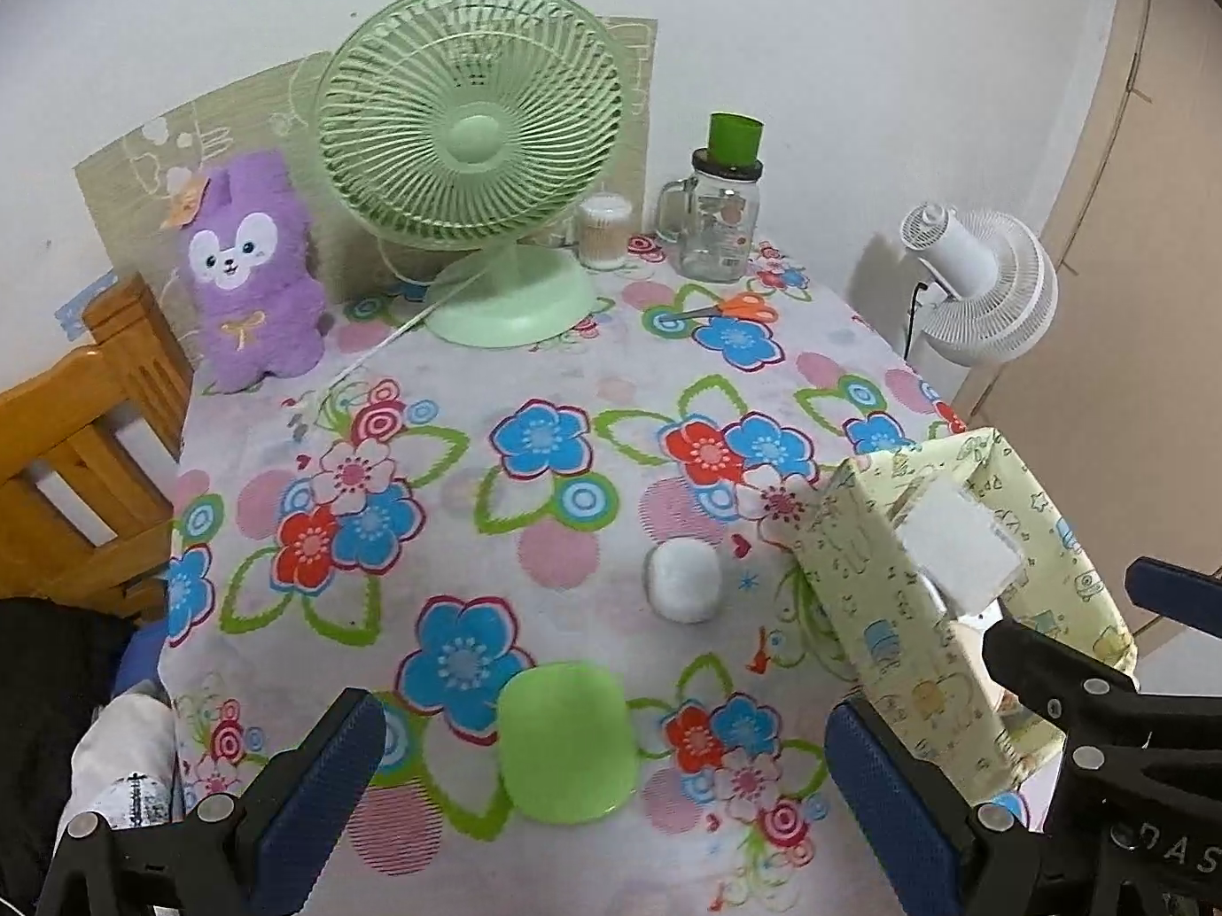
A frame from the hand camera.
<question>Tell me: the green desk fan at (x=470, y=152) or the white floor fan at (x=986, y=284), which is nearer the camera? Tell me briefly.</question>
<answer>The green desk fan, it seems.</answer>
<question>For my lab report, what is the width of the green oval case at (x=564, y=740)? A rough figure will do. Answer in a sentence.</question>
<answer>That'd be about 75 millimetres.</answer>
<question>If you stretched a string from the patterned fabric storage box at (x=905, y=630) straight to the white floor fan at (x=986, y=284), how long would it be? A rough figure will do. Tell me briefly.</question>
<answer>roughly 726 millimetres</answer>
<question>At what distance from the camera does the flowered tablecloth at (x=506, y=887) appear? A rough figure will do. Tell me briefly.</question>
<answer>Roughly 243 millimetres.</answer>
